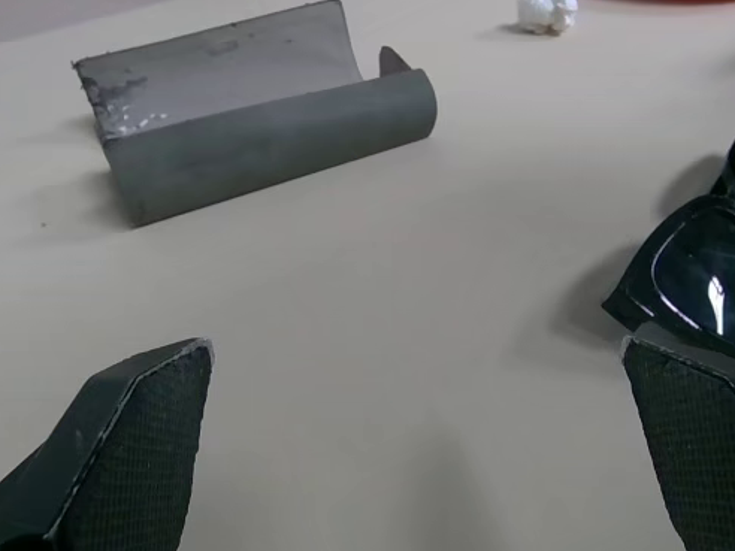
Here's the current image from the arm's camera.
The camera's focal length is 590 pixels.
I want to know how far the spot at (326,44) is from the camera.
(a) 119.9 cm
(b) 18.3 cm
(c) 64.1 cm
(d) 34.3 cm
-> d
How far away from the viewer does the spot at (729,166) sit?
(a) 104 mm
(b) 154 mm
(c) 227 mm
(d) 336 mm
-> c
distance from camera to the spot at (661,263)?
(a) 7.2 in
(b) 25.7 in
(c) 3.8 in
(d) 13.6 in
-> a
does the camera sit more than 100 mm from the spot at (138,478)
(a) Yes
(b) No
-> b
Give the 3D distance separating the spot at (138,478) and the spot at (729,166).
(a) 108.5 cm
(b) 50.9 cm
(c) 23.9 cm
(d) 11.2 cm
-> c
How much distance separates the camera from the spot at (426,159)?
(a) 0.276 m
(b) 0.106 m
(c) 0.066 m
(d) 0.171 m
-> a
